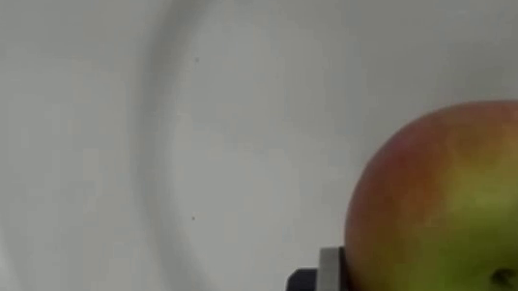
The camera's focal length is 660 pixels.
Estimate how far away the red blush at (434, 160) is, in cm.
14.9
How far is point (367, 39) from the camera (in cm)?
19.1
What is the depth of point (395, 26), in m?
0.189
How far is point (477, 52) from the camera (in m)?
0.187
